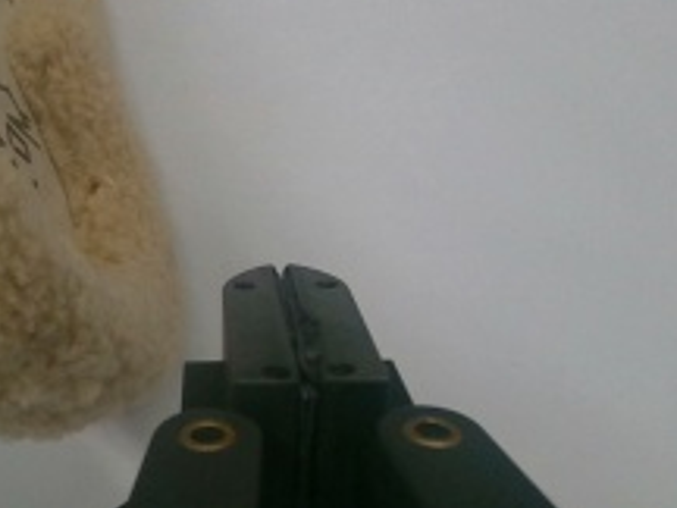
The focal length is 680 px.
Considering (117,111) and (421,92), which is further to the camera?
(421,92)

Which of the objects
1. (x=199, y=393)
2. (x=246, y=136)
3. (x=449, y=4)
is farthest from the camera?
(x=449, y=4)

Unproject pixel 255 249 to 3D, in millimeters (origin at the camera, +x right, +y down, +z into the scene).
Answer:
(-23, -1, 187)

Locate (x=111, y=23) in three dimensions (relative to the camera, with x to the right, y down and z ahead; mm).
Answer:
(-76, -78, 221)

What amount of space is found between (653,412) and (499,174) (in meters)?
0.077

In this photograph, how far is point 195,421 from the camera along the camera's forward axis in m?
0.074

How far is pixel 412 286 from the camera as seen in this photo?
0.621 feet

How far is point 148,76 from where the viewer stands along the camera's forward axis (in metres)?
0.212

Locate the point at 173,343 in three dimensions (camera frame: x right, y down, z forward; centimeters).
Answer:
(-4.0, 2.2, 15.9)

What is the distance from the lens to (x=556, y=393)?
0.593 feet

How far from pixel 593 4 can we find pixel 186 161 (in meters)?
0.159

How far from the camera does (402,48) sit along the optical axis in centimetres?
23.5

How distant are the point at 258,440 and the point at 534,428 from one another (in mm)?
120

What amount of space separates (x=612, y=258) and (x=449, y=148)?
55 mm

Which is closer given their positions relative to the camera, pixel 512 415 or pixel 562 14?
pixel 512 415

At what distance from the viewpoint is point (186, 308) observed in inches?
6.83

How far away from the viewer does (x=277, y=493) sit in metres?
0.079

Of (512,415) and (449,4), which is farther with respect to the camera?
(449,4)

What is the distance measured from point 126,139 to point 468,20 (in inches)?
5.07

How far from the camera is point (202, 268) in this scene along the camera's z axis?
0.594 ft

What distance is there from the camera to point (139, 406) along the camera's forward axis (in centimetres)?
15.9

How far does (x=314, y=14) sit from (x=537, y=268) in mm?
113

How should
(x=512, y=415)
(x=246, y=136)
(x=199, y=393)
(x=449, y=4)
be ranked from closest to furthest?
1. (x=199, y=393)
2. (x=512, y=415)
3. (x=246, y=136)
4. (x=449, y=4)
